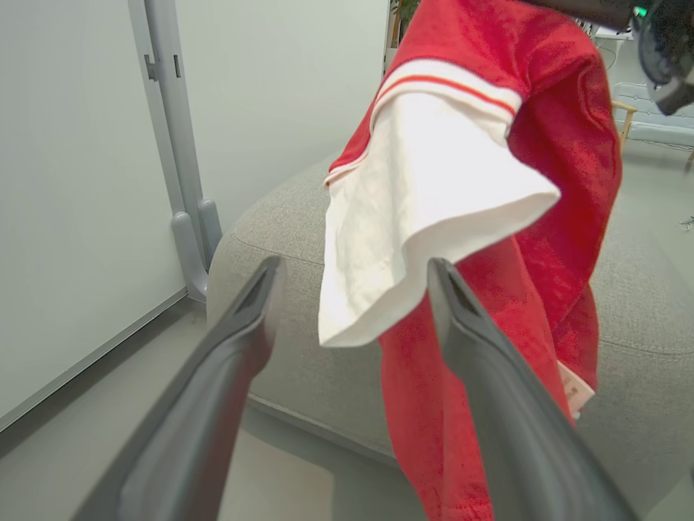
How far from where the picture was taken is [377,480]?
1.634ft

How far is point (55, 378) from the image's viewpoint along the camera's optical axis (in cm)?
51.2

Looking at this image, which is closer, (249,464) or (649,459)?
(649,459)

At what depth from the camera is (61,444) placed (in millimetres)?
508

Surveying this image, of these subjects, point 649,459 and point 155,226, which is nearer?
point 649,459

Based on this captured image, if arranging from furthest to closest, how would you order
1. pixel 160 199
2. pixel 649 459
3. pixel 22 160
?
pixel 160 199 > pixel 22 160 > pixel 649 459

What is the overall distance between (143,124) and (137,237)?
18.2 centimetres

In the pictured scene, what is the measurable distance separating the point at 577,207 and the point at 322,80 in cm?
96.0

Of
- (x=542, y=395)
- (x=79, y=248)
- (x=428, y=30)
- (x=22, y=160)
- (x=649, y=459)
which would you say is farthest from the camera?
(x=79, y=248)

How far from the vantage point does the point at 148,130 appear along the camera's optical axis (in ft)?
1.799

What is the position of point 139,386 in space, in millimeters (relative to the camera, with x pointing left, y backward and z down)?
(354, -602, 215)

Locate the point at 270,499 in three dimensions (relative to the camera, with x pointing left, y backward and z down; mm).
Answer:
(102, -471, 318)

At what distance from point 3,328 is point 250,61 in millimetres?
613

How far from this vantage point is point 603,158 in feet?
0.504

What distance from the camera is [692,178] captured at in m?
1.999

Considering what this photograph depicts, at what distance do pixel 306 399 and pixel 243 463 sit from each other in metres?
0.179

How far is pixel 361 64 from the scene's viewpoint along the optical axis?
3.798 ft

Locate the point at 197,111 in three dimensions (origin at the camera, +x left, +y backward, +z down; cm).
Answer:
(26.9, -62.6, -27.0)

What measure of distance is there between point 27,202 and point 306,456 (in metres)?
0.503

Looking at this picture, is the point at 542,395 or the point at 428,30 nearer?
the point at 542,395

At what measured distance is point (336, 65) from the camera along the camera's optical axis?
1.017 meters

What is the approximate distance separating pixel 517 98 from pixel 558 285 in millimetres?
91

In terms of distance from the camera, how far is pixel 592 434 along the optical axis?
305 mm
